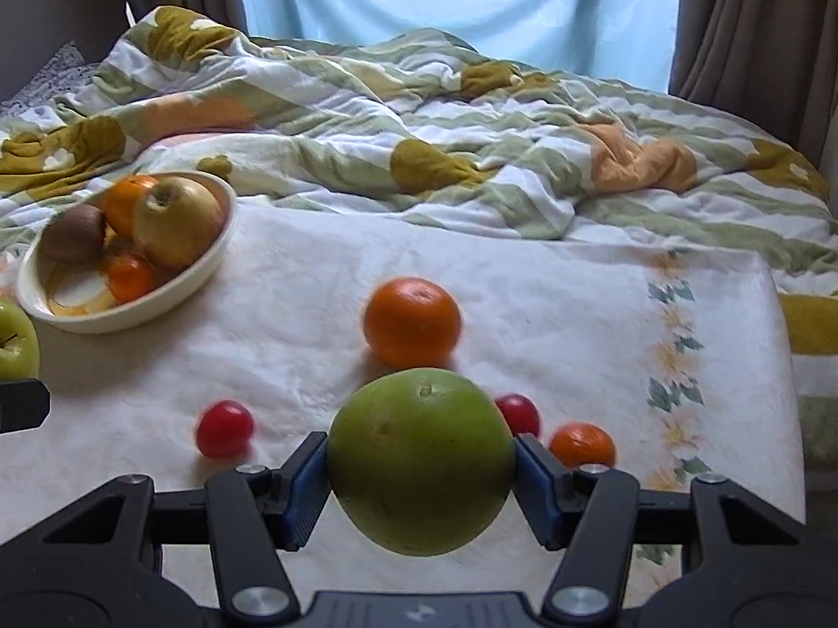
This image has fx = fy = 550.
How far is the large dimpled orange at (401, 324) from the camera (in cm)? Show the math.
Physical size ≈ 5.7 cm
Edges: (362, 324), (462, 324)
Size in the image = 462 - 362 = 100 px
Depth = focal length * physical size / size in the image = 550 * 5.7 / 100 = 31.4 cm
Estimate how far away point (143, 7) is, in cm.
137.4
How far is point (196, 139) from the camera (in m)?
0.869
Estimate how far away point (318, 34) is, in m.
1.520
